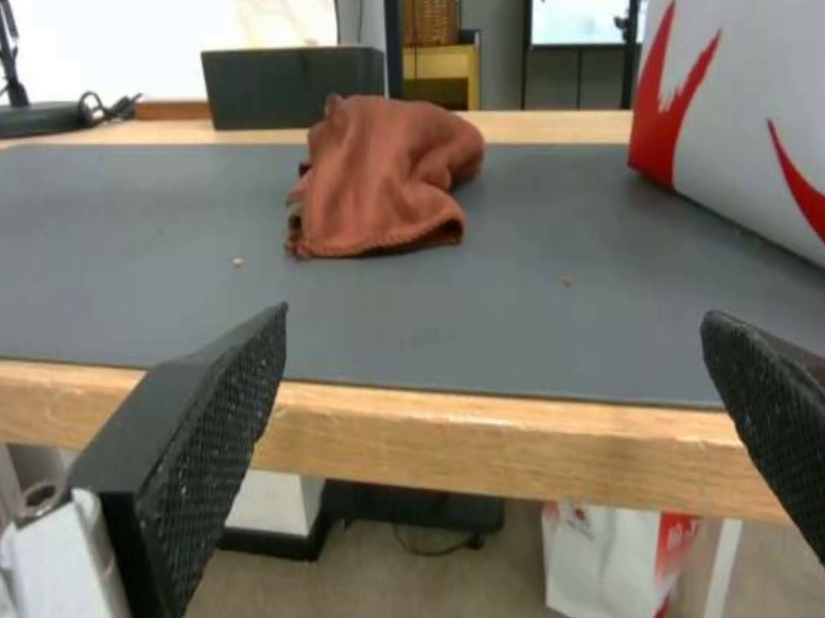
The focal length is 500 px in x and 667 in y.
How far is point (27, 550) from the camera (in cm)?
6.0
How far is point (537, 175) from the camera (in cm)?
41.2
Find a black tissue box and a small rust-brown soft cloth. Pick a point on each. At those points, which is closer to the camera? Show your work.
Black tissue box: pixel (260, 89), depth ≈ 66.2 cm
Small rust-brown soft cloth: pixel (388, 160), depth ≈ 29.3 cm
Compare the depths: 29.3 < 66.2
Closer to the camera: small rust-brown soft cloth
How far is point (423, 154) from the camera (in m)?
0.33
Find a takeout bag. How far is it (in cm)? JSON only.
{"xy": [787, 111], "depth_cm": 24.6}
